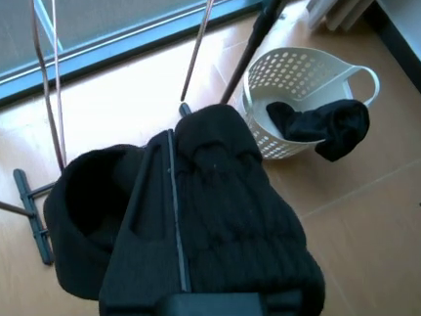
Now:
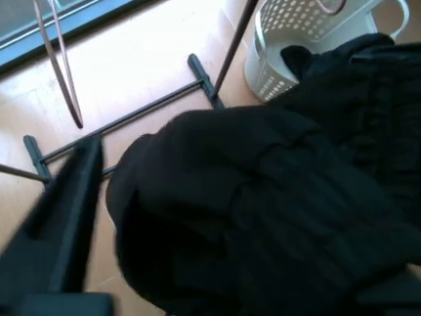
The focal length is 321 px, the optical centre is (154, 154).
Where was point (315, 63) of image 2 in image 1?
[298, 120]
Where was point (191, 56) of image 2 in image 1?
[183, 105]
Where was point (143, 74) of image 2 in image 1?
[135, 118]
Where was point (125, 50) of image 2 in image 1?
[120, 94]
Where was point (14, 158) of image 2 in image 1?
[1, 191]
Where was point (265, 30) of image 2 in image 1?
[252, 87]
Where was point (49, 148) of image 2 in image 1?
[38, 183]
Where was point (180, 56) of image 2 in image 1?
[172, 104]
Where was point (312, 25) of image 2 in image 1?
[295, 86]
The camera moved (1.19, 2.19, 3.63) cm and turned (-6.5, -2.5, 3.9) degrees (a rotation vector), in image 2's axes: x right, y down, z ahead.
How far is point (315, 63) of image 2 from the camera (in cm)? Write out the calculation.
Match in image 1: (298, 120)
Lens distortion: small
With the camera's turn undone = (298, 120) rotated by (6.5, 2.5, -3.9) degrees = (314, 71)
Parallax in y = 71 - 63 = 8 px, too small to triangulate
Depth ≈ 117.2 cm
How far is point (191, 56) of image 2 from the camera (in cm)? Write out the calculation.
Match in image 1: (183, 105)
Lens distortion: small
With the camera's turn undone = (183, 105) rotated by (6.5, 2.5, -3.9) degrees = (193, 64)
Parallax in y = 64 - 56 = 8 px, too small to triangulate
Depth ≈ 127.5 cm
